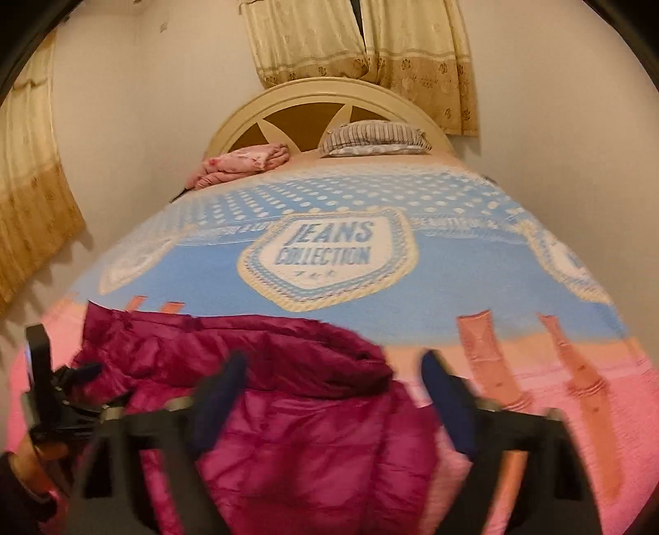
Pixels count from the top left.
Work out whether point (199, 199) or point (204, 372) is the more distant one.
A: point (199, 199)
B: point (204, 372)
A
Work out whether point (211, 315) or point (148, 176) is the more distant one.
A: point (148, 176)
B: point (211, 315)
A
Work out whether point (178, 373) or point (494, 333) is the more distant one.
A: point (494, 333)
B: point (178, 373)
A
depth from camera for point (444, 127)
A: 15.5 in
B: 51.9 in
C: 28.3 in
D: 95.0 in
B
Could you work out the distance between point (148, 176) and point (494, 333)?
A: 215.2 in
B: 22.0 in
C: 100.7 in
D: 47.1 in
C
